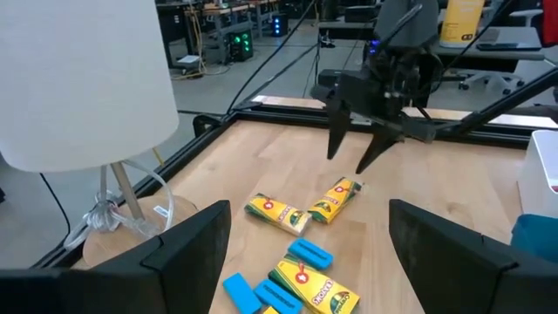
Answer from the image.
How wide is the yellow crayon box at <328, 206>, so I know how far to open the claw?

1.4 inches, roughly.

Estimate the camera's range to the yellow crayon box at <328, 206>.

Maybe 16.0 inches.

